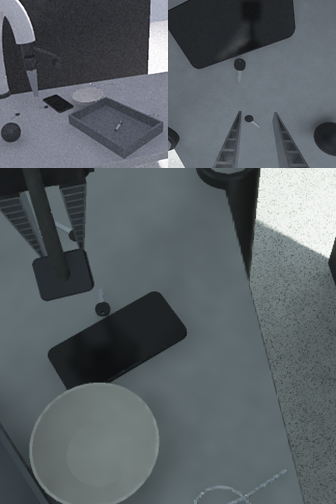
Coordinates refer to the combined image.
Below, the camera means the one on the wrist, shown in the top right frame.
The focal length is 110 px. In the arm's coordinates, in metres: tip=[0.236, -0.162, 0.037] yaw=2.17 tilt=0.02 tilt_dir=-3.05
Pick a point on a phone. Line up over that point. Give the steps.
Phone: at (231, 21)
Going straight down, the gripper lands at: (255, 83)
Error right in the picture ≈ -0.034 m
Error up in the picture ≈ 0.090 m
Picture right, in the arm's axes = (cos(yaw), sin(yaw)) = (cos(2.17), sin(2.17)) = (-0.564, 0.826)
Picture up, in the arm's axes = (-sin(yaw), cos(yaw)) = (-0.826, -0.564)
Move = error right × picture right + error up × picture up = -0.034 × (-0.564, 0.826) + 0.090 × (-0.826, -0.564) = (-0.055, -0.079) m
New position = tip + move = (0.236, -0.162) + (-0.055, -0.079) = (0.181, -0.241) m
Length of the move = √((-0.055)² + (-0.079)²) = 0.096 m
Lined up to begin with (within 0.02 m)? 0.096 ≥ 0.02, so no
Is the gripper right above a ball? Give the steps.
Ball: at (333, 139)
Going straight down, the gripper lands at: (255, 83)
Error right in the picture ≈ 0.147 m
Error up in the picture ≈ -0.082 m
Picture right, in the arm's axes = (cos(yaw), sin(yaw)) = (cos(2.17), sin(2.17)) = (-0.564, 0.826)
Picture up, in the arm's axes = (-sin(yaw), cos(yaw)) = (-0.826, -0.564)
Move = error right × picture right + error up × picture up = 0.147 × (-0.564, 0.826) + (-0.082) × (-0.826, -0.564) = (-0.015, 0.168) m
New position = tip + move = (0.236, -0.162) + (-0.015, 0.168) = (0.221, 0.006) m
Length of the move = √((-0.015)² + 0.168²) = 0.169 m
Lined up (within 0.02 m)? 0.169 ≥ 0.02, so no
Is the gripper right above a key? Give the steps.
Key: at (239, 67)
Going straight down, the gripper lands at: (255, 83)
Error right in the picture ≈ -0.027 m
Error up in the picture ≈ 0.030 m
Picture right, in the arm's axes = (cos(yaw), sin(yaw)) = (cos(2.17), sin(2.17)) = (-0.564, 0.826)
Picture up, in the arm's axes = (-sin(yaw), cos(yaw)) = (-0.826, -0.564)
Move = error right × picture right + error up × picture up = -0.027 × (-0.564, 0.826) + 0.030 × (-0.826, -0.564) = (-0.010, -0.039) m
New position = tip + move = (0.236, -0.162) + (-0.010, -0.039) = (0.226, -0.201) m
Length of the move = √((-0.010)² + (-0.039)²) = 0.040 m
Lined up (within 0.02 m)? 0.040 ≥ 0.02, so no
